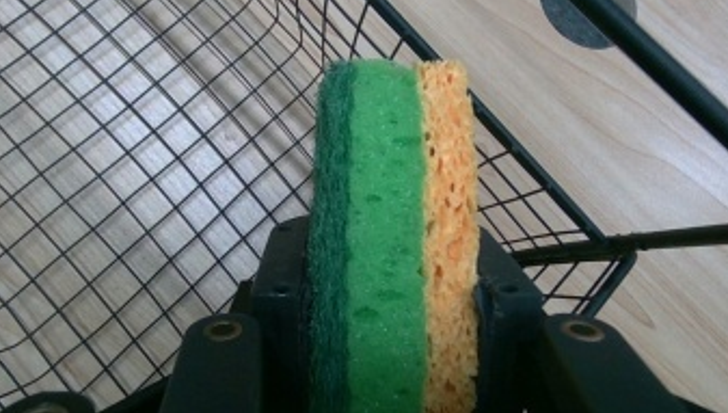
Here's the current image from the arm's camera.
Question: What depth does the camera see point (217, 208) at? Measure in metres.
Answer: 0.168 m

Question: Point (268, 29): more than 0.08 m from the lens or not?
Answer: yes

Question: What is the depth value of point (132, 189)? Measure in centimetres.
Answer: 16.3 cm

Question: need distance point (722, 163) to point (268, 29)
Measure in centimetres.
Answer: 20.9 cm

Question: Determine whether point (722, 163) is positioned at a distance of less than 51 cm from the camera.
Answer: yes

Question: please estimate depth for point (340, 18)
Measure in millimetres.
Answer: 193 mm

